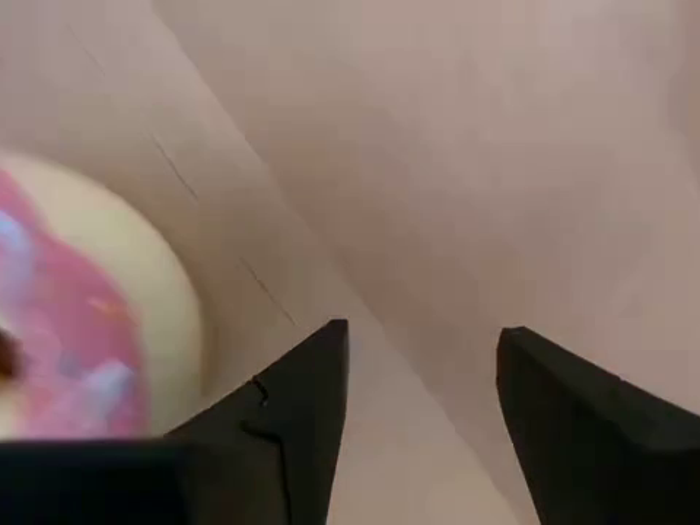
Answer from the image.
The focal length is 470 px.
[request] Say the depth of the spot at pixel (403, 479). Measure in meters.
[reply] 0.136 meters
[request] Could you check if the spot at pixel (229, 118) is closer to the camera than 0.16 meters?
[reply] Yep
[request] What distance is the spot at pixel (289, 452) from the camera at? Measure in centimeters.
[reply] 6.2 centimeters
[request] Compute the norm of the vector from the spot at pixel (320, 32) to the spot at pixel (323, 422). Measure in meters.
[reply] 0.086 meters
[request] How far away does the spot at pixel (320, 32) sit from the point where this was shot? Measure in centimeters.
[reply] 11.0 centimeters
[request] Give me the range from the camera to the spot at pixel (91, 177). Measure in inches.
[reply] 4.5 inches
